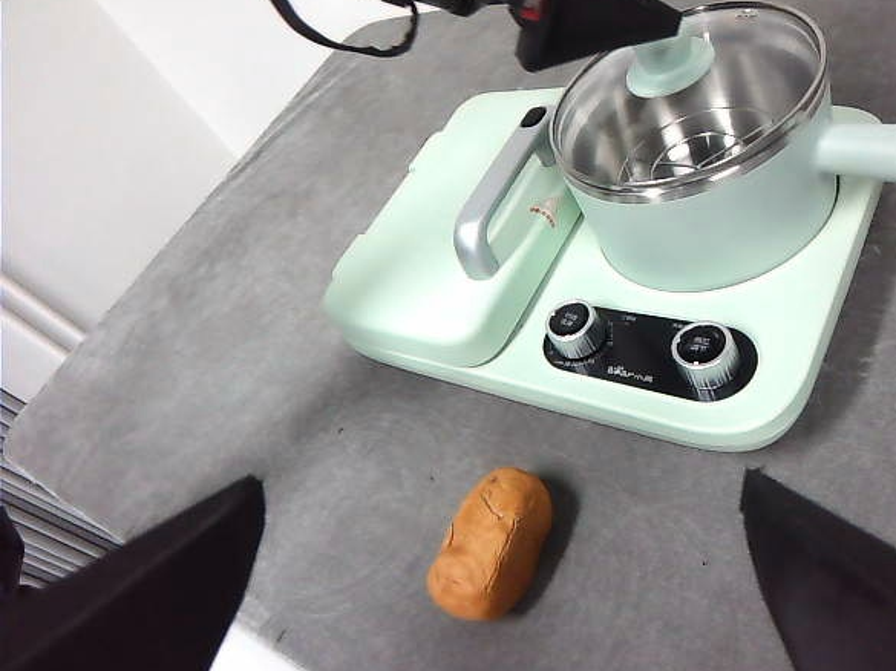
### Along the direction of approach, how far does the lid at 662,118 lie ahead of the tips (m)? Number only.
0.317

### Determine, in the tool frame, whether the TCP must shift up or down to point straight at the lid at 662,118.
up

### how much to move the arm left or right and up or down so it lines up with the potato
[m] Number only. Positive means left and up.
(0.012, -0.191)

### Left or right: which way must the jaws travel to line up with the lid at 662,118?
right

